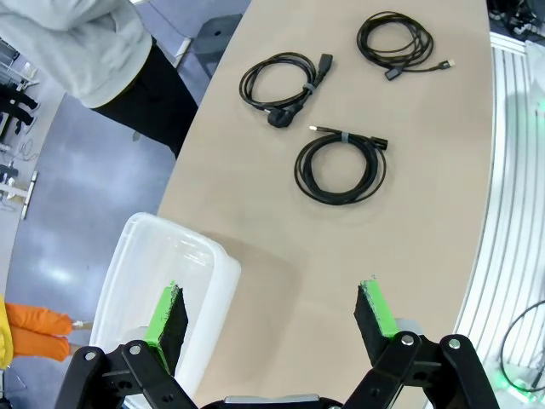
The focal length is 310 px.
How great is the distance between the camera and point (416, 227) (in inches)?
17.78

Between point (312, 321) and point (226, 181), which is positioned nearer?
point (312, 321)

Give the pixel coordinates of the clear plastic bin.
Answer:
[129,265]

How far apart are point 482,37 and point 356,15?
0.945ft

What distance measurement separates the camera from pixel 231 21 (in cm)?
135.2

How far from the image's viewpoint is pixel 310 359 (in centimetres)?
45.7

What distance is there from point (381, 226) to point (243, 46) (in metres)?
0.512

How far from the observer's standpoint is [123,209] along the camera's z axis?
1.866 metres

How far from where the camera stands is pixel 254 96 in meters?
0.611

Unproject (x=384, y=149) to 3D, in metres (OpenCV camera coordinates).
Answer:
(0.191, -0.103, 0.493)

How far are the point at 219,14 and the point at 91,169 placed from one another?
5.019 feet

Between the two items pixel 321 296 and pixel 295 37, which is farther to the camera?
pixel 295 37

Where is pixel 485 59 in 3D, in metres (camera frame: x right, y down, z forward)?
(0.432, -0.304, 0.461)

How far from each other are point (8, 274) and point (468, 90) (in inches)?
147.79

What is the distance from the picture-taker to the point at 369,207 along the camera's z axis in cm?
48.5

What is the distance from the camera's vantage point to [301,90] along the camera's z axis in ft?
1.897

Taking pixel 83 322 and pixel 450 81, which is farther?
pixel 83 322

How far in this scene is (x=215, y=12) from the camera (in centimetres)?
200.1
